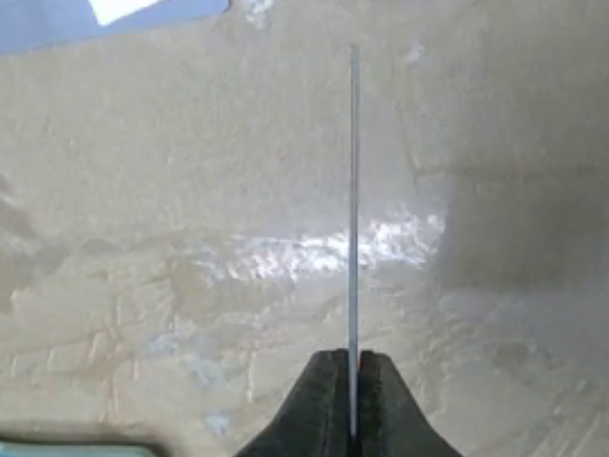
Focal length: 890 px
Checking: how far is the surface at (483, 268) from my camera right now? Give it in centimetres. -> Approx. 19.1 centimetres.
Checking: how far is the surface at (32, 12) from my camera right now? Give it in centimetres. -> Approx. 21.6 centimetres.
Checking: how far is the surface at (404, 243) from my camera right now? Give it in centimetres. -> Approx. 19.7 centimetres.
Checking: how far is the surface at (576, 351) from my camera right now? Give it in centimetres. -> Approx. 18.9 centimetres.
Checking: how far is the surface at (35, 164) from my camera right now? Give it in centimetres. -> Approx. 23.6 centimetres.
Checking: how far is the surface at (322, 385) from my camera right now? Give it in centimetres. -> Approx. 12.4 centimetres.
